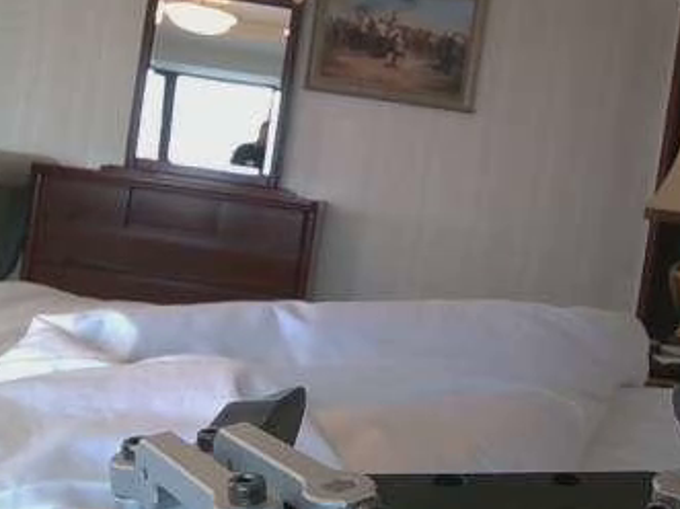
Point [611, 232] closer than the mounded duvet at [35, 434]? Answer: no
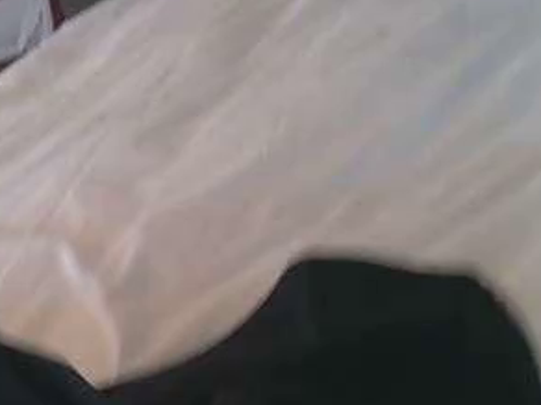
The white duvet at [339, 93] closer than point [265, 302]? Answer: no
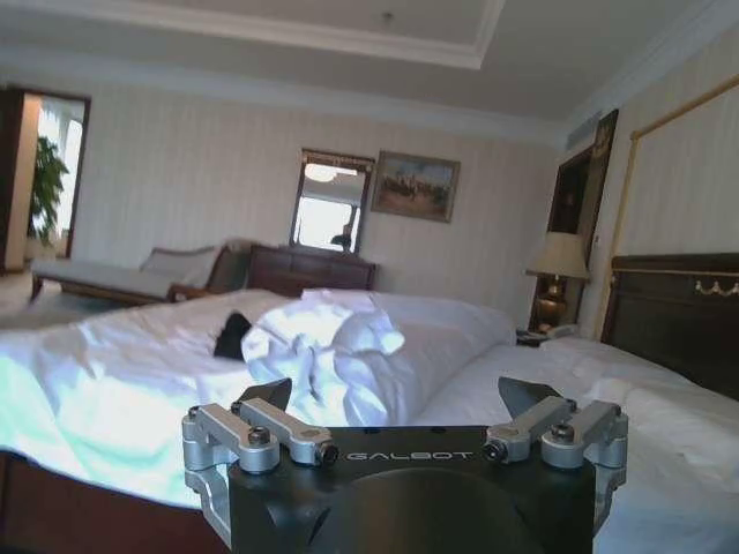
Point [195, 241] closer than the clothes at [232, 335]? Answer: no
